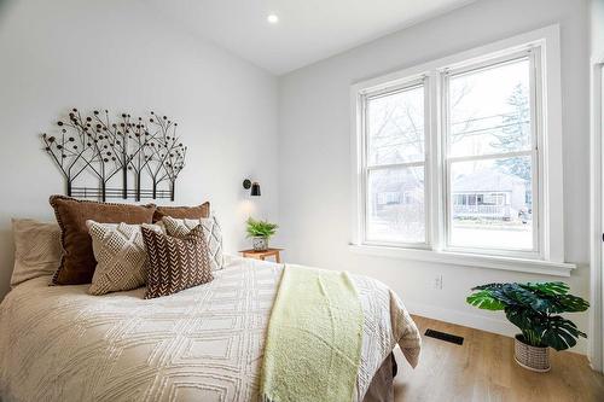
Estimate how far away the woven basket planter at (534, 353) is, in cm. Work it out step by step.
Edges: (513, 346), (550, 364)
Physical size: about 26.7 cm
Size in the image = sqrt((550 - 513)^2 + (364 - 346)^2) = 41 px
Focal length: about 280 px
Distance = focal length * physical size / size in the image = 280 * 26.7 / 41 = 182.3 cm
